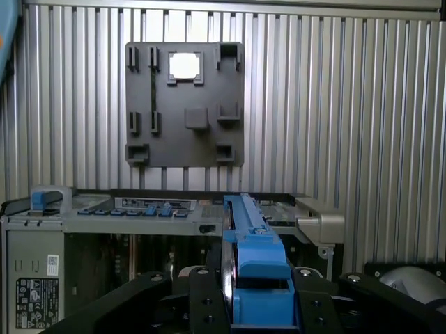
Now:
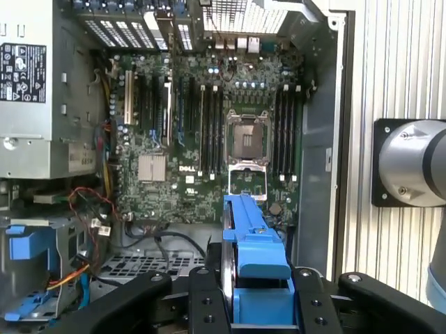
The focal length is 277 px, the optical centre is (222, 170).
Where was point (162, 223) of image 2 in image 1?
out of view
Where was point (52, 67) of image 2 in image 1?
[63, 295]
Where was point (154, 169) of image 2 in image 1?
hidden
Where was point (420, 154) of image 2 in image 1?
hidden
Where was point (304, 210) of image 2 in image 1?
out of view
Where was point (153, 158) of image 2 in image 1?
hidden
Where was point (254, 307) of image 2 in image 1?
moved
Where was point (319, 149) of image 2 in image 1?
hidden
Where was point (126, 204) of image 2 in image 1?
out of view
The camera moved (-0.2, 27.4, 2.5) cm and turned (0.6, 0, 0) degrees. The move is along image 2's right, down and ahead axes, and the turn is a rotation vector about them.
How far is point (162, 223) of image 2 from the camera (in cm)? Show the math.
Same point in image 1: out of view, so can't triangulate
Depth by eye ≈ 47.6 cm
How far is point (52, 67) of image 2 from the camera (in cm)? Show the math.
Same point in image 1: (63, 295)
Lens distortion: small
With the camera's turn undone = (63, 295) rotated by (-0.6, 0, 0) degrees = (62, 299)
Disparity in y = 299 - 67 = 232 px
Pixels from centre = 299 - 170 = 129 px
Depth = (focal length * move down - pixels from centre * move ahead) / disparity = (277 * 27.4 - 129 * 2.5) / 232 = (7589.8 - 322.5) / 232 = 7267.3 / 232 = 31.3 cm
